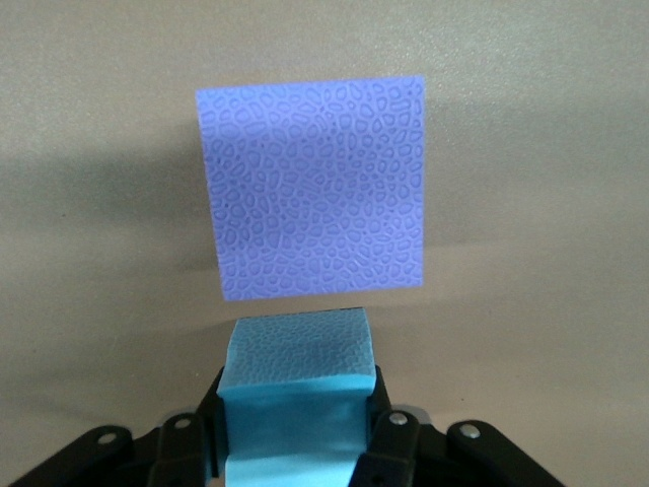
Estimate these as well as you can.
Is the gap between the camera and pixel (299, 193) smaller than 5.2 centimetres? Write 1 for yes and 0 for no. 0
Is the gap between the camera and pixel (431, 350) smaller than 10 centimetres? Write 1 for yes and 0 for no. 0
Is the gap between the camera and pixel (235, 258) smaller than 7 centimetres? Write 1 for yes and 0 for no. 0
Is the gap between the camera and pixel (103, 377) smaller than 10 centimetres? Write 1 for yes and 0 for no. 0
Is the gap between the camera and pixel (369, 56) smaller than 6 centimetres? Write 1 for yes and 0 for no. 0
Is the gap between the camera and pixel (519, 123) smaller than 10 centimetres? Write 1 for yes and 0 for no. 0
